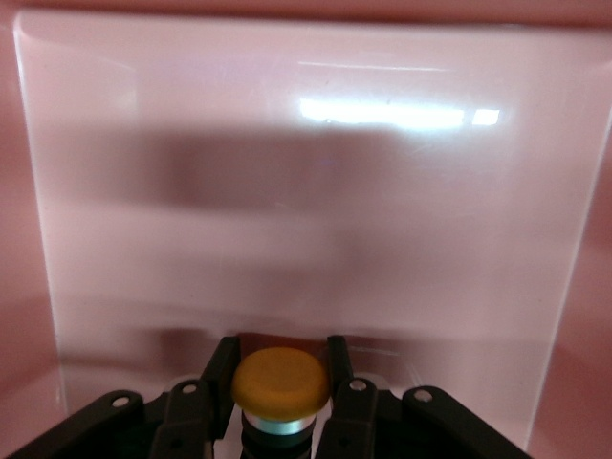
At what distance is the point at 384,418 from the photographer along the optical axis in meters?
0.111

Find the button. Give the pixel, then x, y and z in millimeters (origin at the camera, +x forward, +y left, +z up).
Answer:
(279, 385), at (131, 10, -55)

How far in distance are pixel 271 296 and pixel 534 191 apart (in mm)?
108

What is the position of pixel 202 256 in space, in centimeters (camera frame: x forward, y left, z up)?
(15.0, 4.3, -1.0)

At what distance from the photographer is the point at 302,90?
132 mm

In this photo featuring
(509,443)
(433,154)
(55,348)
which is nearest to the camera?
(509,443)

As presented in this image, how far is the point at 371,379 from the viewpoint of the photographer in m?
0.158

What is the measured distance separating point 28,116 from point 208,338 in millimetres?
113

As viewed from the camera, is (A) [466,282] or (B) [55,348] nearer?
(A) [466,282]

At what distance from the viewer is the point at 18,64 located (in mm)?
136

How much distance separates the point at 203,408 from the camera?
10.8 centimetres

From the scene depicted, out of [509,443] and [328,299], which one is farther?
[328,299]

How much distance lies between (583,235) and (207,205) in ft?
0.467

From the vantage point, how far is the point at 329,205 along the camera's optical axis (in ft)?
0.463

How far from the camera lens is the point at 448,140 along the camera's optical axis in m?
0.132

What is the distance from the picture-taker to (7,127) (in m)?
0.136

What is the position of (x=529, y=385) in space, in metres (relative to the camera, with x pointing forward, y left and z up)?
(0.154, -0.093, -0.065)

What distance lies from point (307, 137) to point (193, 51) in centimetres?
5.0
